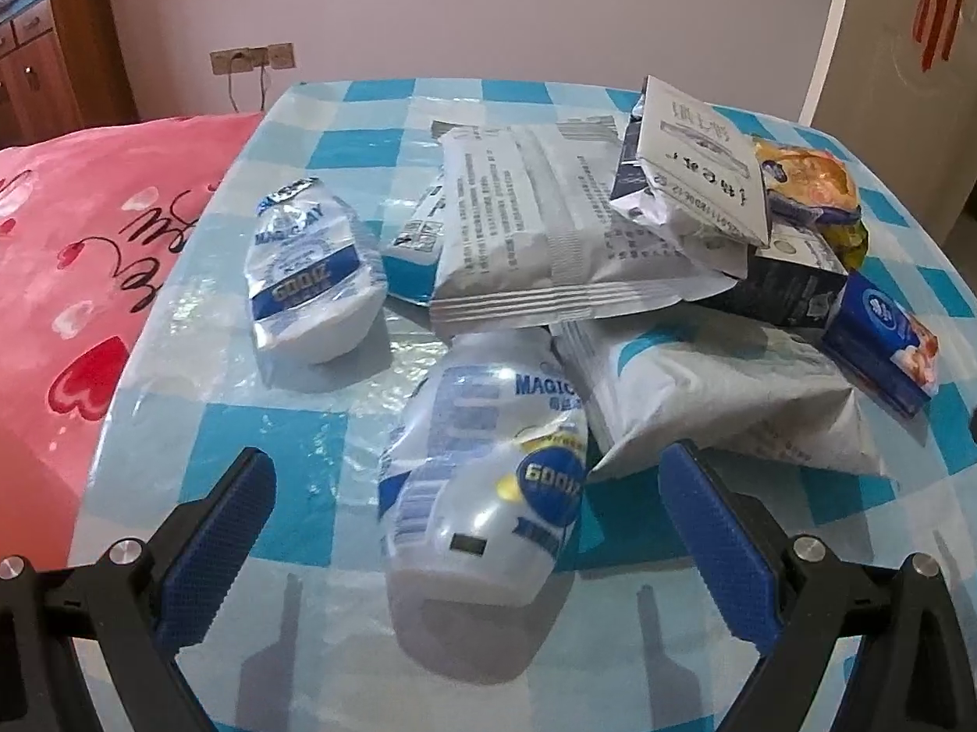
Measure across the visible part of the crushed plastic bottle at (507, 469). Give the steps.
Actual span ≈ 5.8 cm
Opposite edges: (378, 481), (587, 462)
Apparent span = √((587 - 378)² + (481 - 462)²) = 210 px
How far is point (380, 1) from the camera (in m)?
1.19
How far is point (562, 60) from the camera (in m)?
1.25
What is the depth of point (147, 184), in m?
0.48
